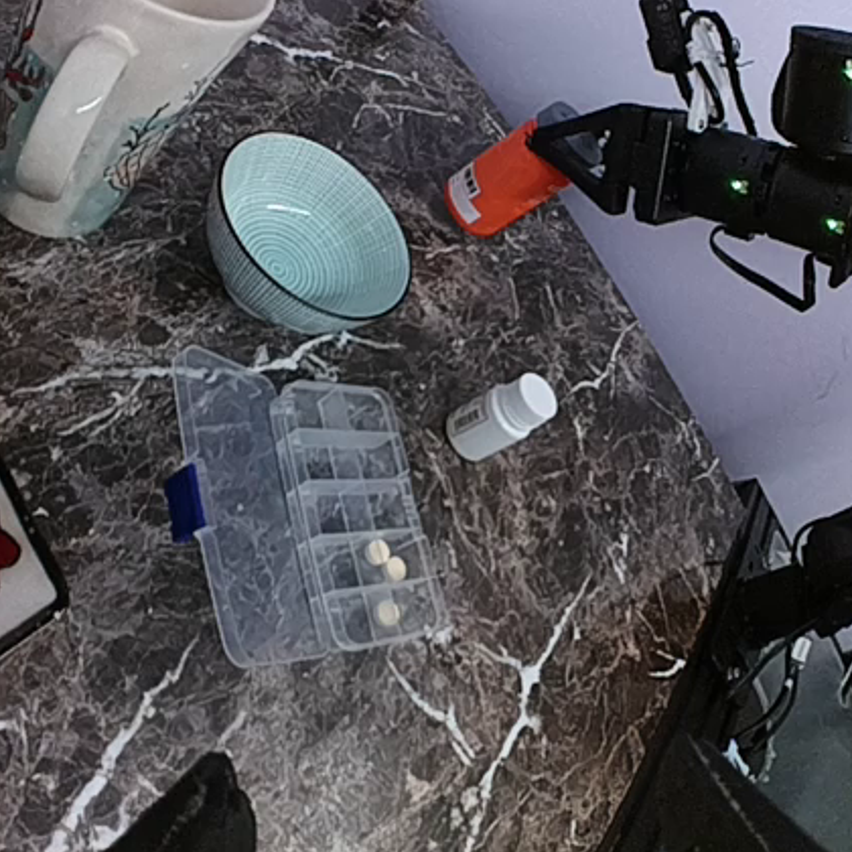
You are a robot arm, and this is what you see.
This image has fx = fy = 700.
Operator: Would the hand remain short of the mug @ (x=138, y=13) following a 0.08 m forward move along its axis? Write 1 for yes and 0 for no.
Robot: 1
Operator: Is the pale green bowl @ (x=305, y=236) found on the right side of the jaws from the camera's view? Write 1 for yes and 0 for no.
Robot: 0
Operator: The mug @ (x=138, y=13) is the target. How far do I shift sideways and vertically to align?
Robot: left: 0.100 m, up: 0.130 m
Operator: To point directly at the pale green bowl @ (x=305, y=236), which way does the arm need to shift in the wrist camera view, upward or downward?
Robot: up
